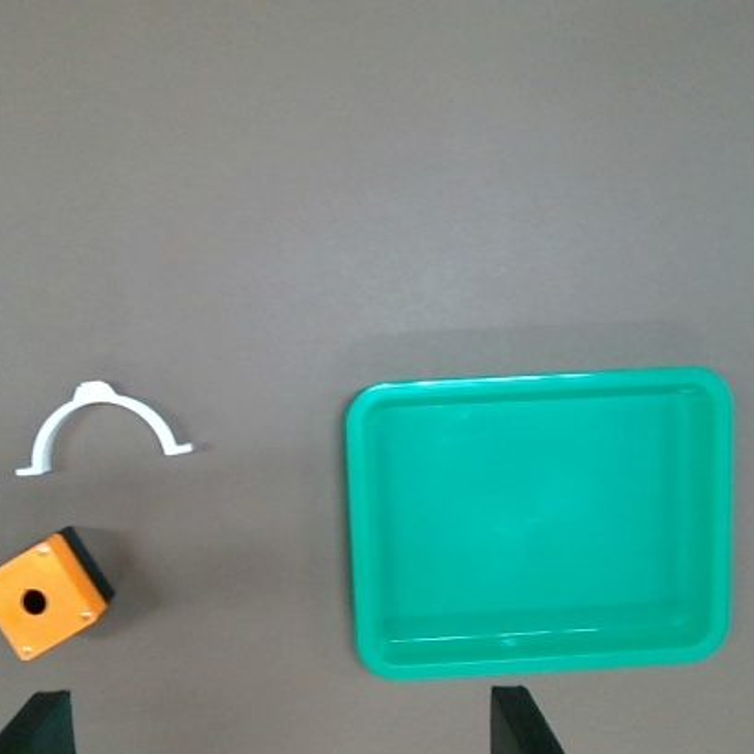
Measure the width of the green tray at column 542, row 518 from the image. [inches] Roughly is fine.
About 13 in across.
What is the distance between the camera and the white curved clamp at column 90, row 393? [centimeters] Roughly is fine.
About 60 cm.
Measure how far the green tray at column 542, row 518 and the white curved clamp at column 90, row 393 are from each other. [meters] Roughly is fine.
Best guess: 0.41 m.
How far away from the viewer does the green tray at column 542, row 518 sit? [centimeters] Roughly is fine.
About 63 cm from the camera.
